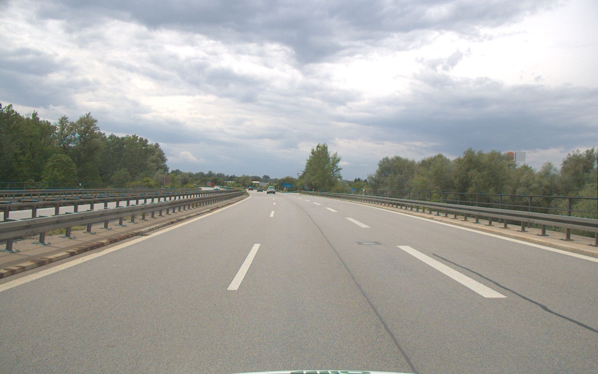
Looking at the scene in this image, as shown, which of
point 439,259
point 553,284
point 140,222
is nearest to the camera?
point 553,284

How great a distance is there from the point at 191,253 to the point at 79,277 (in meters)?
3.22

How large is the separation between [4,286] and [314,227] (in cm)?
1235

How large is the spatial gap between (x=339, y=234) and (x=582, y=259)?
24.2ft

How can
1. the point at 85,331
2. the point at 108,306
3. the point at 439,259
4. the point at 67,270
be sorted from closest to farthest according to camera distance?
1. the point at 85,331
2. the point at 108,306
3. the point at 67,270
4. the point at 439,259

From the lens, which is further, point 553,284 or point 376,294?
point 553,284

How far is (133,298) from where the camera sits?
22.8 ft

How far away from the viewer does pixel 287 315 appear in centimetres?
613

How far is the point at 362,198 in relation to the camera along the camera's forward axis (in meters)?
49.7

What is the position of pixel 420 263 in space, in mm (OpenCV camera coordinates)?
(2305, 1504, 9985)

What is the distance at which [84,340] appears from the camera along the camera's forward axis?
504cm

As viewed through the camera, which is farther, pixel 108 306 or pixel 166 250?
pixel 166 250

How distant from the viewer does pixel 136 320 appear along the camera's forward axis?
585 cm

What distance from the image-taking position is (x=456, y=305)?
21.8ft

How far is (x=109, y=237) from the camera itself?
46.2 ft

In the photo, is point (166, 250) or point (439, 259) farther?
point (166, 250)

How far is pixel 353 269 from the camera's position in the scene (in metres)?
9.42

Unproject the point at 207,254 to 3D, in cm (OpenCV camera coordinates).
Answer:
(-216, 151, 1128)

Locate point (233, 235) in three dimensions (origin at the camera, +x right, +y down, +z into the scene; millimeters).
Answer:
(-2238, 1562, 15925)

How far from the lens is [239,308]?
6.46 m

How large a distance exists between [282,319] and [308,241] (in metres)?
8.42

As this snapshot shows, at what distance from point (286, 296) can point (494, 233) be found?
11.1 meters

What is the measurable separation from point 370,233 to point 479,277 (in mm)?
8223
